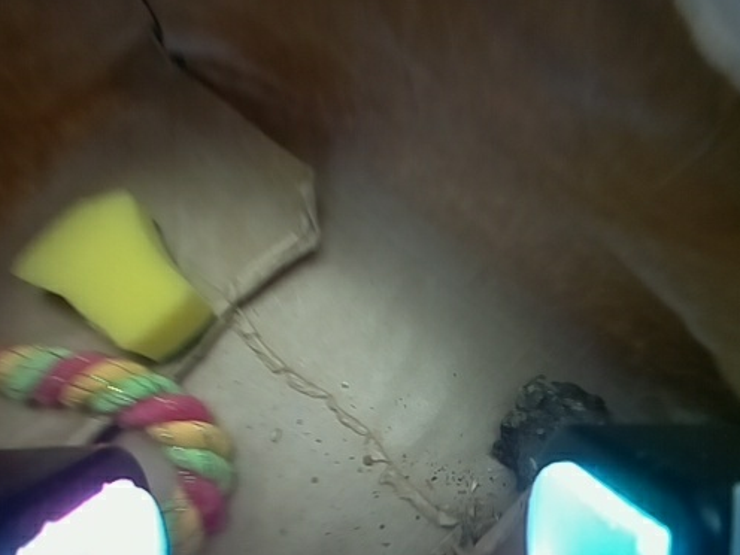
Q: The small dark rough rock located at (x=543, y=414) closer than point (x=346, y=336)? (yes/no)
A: Yes.
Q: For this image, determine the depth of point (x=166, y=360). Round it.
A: It's 15 cm away.
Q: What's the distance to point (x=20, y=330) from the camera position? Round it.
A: Somewhere near 16 cm.
